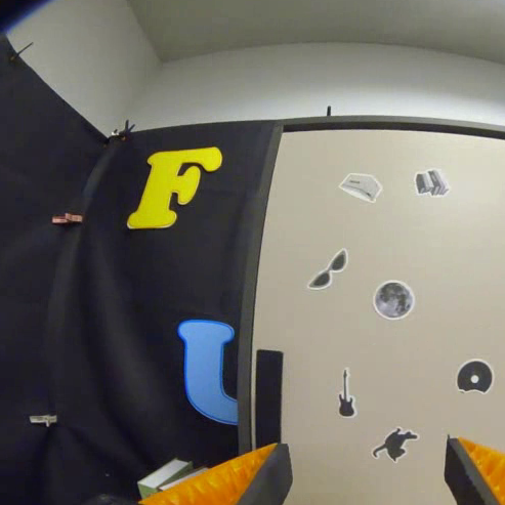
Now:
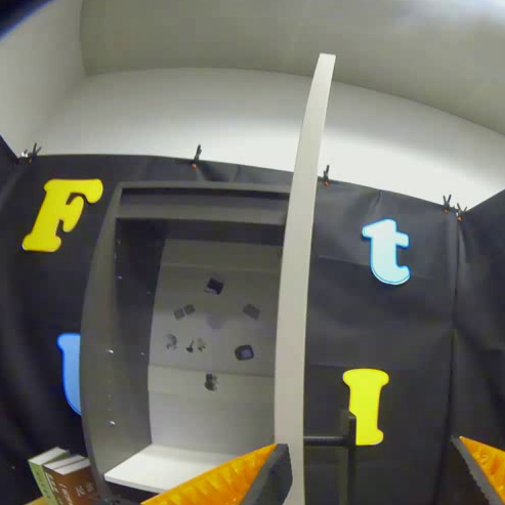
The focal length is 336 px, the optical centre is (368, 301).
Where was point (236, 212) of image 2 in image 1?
moved
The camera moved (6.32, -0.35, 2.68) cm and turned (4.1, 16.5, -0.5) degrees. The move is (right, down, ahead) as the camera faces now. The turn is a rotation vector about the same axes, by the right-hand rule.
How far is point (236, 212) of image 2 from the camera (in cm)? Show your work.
Same point in image 1: it moved, so can't triangulate
Depth by eye ~ 27.6 cm
